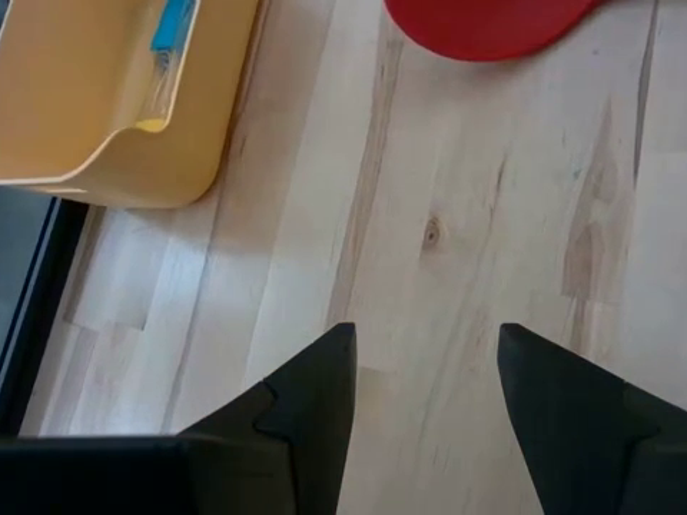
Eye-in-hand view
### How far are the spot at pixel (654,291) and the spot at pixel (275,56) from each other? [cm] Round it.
Straight line: 25 centimetres.

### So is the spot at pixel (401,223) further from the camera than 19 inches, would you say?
Nope

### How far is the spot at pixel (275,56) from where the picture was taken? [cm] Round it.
About 30 centimetres from the camera.

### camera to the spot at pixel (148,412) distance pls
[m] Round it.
The camera is 0.28 metres from the spot at pixel (148,412).

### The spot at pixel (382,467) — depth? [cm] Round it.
20 centimetres from the camera.

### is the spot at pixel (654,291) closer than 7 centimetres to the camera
Nope

